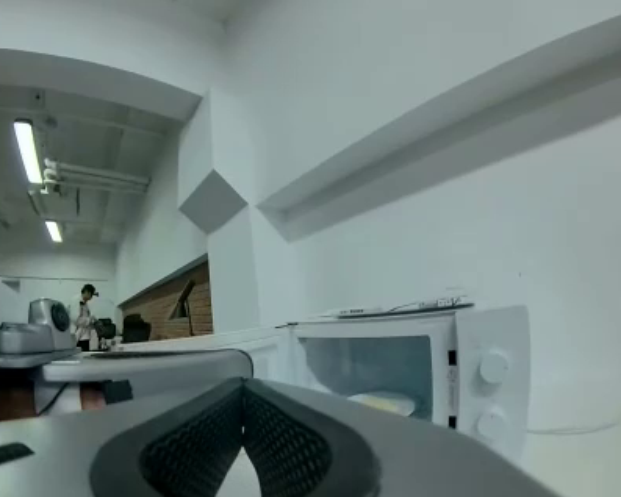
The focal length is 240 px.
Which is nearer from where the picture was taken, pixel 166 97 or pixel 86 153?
pixel 166 97

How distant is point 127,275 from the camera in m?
3.282

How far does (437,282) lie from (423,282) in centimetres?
4.1

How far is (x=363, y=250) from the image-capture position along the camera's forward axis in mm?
830

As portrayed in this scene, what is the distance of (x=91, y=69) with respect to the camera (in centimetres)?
66.8

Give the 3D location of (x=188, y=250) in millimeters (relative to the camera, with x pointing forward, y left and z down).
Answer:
(1535, 864, 8)

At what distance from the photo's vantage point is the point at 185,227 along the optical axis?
63.73 inches

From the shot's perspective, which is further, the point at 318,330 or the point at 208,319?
the point at 208,319

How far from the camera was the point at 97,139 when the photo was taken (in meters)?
2.091

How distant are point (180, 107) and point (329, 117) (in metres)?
0.902

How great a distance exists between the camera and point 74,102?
1.437 meters

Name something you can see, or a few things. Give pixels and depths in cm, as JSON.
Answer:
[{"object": "food", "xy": [390, 404], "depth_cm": 44.6}]

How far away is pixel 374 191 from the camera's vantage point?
82.1 cm

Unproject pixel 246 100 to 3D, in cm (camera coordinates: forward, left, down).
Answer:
(110.3, 29.8, -77.8)

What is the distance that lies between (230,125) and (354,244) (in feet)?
2.571

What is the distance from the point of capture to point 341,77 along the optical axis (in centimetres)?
73.2

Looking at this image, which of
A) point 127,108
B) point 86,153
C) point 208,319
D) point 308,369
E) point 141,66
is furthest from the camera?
point 86,153

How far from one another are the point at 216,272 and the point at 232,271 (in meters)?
0.151
